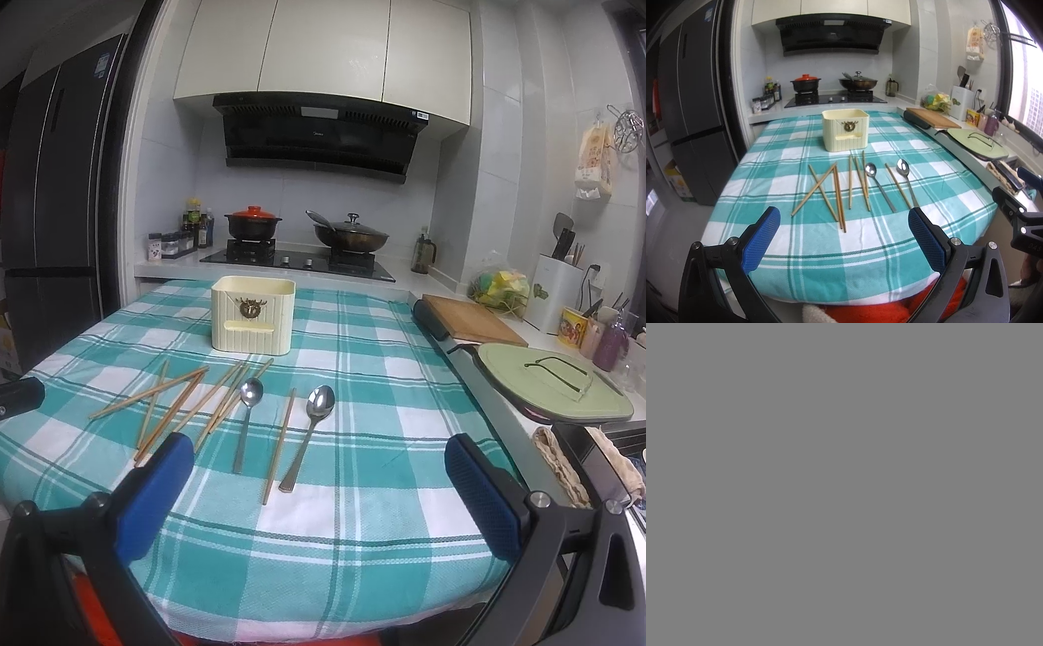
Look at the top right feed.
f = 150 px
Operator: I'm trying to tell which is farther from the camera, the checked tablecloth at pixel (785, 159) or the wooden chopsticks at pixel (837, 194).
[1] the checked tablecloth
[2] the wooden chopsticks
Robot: [1] the checked tablecloth
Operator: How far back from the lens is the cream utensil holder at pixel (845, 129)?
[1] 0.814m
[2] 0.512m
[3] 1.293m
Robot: [2] 0.512m
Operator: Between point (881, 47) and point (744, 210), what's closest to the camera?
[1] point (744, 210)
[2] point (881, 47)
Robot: [1] point (744, 210)
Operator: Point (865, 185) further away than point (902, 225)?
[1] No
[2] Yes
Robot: [2] Yes
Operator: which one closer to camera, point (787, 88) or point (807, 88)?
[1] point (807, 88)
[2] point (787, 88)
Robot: [1] point (807, 88)
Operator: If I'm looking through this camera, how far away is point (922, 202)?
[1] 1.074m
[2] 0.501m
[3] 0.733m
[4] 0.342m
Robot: [4] 0.342m
